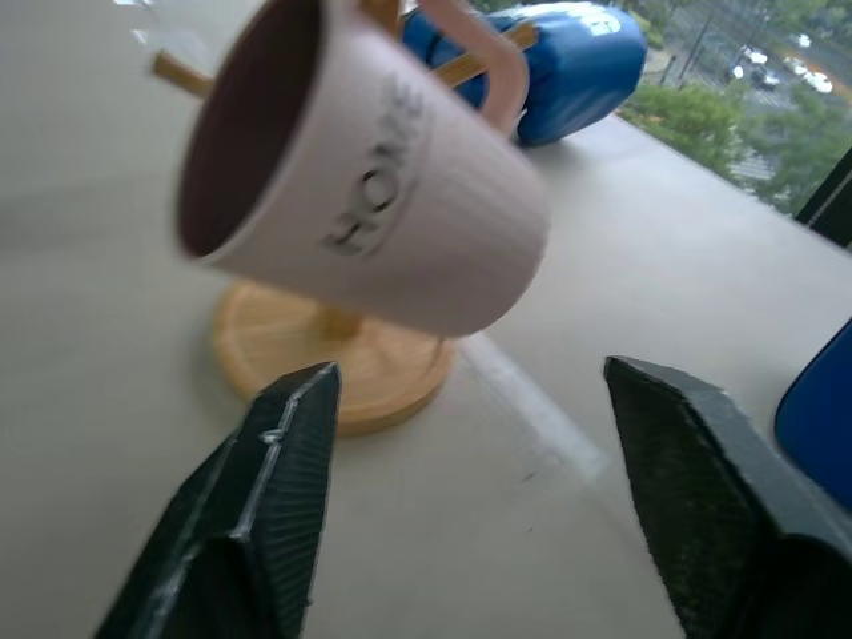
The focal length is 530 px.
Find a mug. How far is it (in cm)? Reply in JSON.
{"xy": [344, 183], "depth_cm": 12.8}
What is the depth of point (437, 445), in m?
0.234
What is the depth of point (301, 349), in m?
0.248
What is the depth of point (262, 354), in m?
0.242
